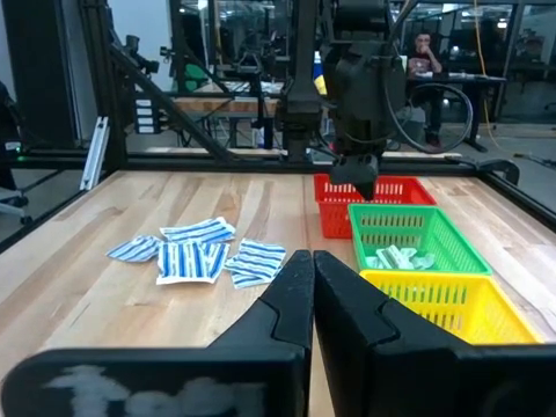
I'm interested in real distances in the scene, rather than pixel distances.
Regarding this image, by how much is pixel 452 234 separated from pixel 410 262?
0.056m

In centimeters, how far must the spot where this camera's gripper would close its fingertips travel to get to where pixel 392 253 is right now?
32.5

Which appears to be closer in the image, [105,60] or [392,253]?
[392,253]

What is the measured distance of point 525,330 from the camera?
0.854ft

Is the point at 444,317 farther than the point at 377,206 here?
No

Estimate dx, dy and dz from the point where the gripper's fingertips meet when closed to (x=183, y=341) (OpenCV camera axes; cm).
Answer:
(-9.3, 9.6, 21.7)

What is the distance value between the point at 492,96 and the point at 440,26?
3.442 ft

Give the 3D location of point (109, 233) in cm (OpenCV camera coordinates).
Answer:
(-22.6, 3.3, 51.0)

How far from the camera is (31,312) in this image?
359mm

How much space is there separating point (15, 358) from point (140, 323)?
97 mm

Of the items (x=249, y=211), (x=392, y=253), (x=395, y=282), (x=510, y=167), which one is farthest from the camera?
(x=510, y=167)

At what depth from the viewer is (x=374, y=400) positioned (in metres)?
0.061

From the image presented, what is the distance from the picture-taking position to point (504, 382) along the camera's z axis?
0.035 m

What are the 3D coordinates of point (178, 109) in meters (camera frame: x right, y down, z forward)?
(-0.199, -0.199, 0.761)

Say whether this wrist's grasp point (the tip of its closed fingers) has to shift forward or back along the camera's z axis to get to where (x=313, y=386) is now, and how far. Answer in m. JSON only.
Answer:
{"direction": "forward", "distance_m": 0.174}

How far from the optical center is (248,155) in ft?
2.672

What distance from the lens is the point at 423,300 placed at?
0.322m

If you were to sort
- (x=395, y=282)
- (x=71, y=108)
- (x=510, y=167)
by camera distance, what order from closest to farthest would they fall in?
(x=395, y=282), (x=510, y=167), (x=71, y=108)

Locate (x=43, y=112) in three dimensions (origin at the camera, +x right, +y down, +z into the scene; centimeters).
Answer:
(-223.3, -91.0, 360.0)

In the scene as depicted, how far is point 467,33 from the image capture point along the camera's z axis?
3991mm

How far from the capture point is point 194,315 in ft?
1.172

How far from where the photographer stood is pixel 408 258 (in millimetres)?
418

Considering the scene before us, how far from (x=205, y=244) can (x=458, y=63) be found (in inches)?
175.99

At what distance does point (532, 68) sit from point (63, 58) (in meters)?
4.887

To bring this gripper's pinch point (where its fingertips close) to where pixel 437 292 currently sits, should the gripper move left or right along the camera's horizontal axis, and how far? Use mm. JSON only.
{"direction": "right", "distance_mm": 124}

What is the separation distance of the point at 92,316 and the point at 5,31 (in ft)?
13.528

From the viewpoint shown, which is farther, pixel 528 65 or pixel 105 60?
pixel 528 65
